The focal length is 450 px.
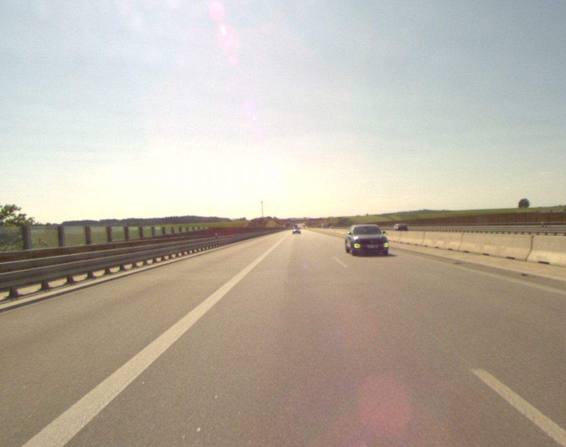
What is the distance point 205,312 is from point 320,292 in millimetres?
3110

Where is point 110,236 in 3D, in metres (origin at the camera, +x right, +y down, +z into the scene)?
(-7.35, 0.58, 19.40)

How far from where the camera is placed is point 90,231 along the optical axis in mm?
17436

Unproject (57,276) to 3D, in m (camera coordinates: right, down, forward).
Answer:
(-6.02, 1.42, 12.15)

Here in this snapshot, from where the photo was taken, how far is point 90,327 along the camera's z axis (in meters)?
7.94

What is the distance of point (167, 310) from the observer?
9173 mm

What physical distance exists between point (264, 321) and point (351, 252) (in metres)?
18.5

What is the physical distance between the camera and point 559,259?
1235 centimetres

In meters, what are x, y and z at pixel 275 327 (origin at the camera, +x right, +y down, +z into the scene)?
(-0.11, 1.72, 7.36)

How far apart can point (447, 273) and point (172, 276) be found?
935 centimetres

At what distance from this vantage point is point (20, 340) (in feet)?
23.4

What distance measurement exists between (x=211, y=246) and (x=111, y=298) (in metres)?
23.5

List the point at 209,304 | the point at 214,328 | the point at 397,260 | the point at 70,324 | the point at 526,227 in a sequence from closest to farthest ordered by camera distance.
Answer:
1. the point at 214,328
2. the point at 70,324
3. the point at 209,304
4. the point at 397,260
5. the point at 526,227

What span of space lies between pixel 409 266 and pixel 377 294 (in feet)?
21.5

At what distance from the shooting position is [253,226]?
262ft

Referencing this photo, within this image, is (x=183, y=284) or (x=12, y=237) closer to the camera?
(x=183, y=284)

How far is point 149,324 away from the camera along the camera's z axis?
316 inches

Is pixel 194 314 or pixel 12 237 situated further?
pixel 12 237

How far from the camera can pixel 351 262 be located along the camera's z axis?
19452 mm

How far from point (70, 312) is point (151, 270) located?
27.9ft

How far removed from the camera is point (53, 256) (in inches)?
573

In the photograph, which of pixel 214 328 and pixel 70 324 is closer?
pixel 214 328

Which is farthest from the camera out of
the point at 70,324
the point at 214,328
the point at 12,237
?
the point at 12,237
